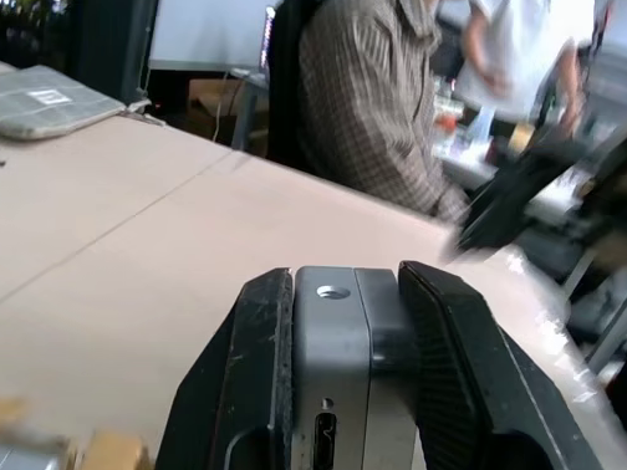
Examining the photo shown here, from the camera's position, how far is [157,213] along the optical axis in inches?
16.45

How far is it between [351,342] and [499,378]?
2.5 centimetres

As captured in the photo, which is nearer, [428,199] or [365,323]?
[365,323]

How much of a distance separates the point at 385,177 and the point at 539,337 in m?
0.391

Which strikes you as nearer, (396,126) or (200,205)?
(200,205)

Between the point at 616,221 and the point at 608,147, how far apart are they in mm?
30

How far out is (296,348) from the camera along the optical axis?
0.082 m

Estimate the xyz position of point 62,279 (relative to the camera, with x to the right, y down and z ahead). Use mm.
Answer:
(-156, 28, 298)

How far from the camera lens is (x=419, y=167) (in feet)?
2.593

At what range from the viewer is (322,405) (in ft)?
0.272

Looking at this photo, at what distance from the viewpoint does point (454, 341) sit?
7.2cm

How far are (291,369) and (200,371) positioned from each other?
0.017 metres

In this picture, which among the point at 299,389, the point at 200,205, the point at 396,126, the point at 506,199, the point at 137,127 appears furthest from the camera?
the point at 396,126

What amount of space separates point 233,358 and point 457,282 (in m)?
0.044

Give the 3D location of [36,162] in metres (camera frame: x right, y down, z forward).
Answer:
(-0.251, -0.066, 0.433)

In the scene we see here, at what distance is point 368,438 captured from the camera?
0.284 feet

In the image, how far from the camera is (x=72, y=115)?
52.3cm

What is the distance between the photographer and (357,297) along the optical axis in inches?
3.75

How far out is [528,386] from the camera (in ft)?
0.212

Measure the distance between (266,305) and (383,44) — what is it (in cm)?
76.1

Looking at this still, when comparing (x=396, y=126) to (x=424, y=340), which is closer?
(x=424, y=340)

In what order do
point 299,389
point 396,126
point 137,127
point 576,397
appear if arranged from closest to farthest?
point 299,389 → point 576,397 → point 137,127 → point 396,126

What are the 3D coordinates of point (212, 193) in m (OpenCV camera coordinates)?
(-0.103, -0.043, 0.497)
